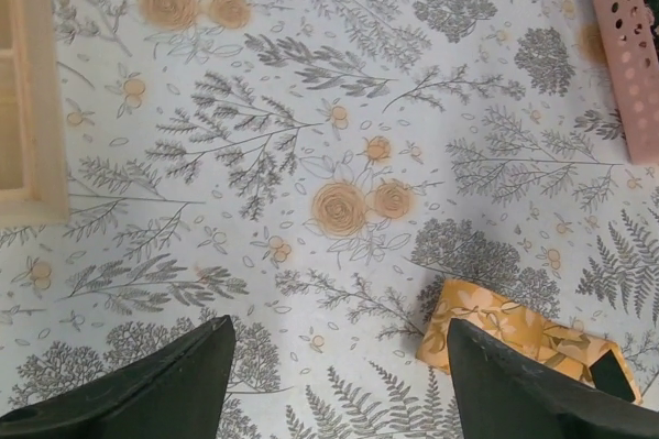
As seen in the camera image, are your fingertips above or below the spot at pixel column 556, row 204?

below

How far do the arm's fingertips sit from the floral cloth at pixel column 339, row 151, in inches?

8.6

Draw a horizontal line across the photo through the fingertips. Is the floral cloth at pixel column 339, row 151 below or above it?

above

